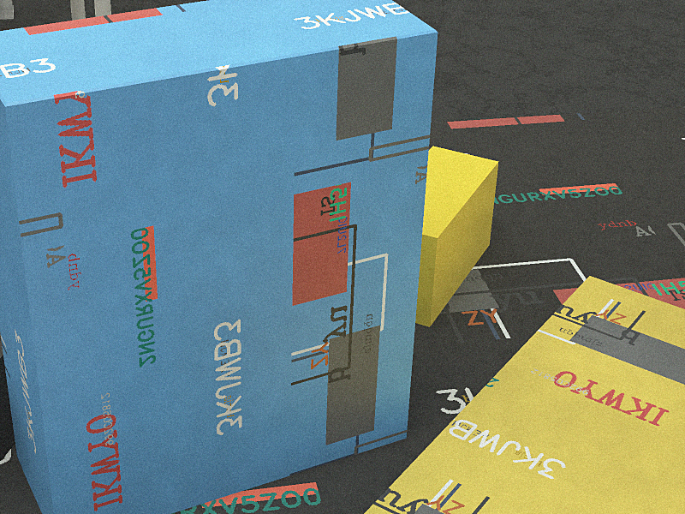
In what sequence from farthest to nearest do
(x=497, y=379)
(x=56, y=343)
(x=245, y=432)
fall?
(x=497, y=379)
(x=245, y=432)
(x=56, y=343)

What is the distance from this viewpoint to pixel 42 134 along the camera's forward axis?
1.336 ft

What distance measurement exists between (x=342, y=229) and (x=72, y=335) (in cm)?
11.0

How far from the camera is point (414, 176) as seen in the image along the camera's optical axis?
0.490 metres

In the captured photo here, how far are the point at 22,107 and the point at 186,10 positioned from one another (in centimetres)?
9.2

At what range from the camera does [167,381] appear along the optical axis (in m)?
0.482

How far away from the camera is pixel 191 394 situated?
491 mm

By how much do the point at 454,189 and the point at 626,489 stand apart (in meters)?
0.192

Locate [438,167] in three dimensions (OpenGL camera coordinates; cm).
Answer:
(5.1, 4.8, -67.1)

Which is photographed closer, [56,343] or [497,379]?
[56,343]

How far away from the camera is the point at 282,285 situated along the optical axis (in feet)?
1.592

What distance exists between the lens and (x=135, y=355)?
0.469 meters

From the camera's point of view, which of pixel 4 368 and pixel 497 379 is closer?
pixel 4 368

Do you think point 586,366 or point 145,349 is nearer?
point 145,349

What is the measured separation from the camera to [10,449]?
1.802 feet

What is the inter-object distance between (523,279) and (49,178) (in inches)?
12.90

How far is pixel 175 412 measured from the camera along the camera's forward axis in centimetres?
49.2

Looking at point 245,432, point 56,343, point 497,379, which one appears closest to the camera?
point 56,343

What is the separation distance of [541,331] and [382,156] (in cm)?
17.9

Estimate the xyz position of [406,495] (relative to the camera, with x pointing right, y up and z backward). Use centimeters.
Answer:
(2.6, -9.7, -51.6)

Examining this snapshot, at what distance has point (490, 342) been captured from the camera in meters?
0.628

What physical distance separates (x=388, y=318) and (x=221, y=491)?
0.100 metres

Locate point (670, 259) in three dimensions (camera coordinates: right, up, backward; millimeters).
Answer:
(181, -2, -700)
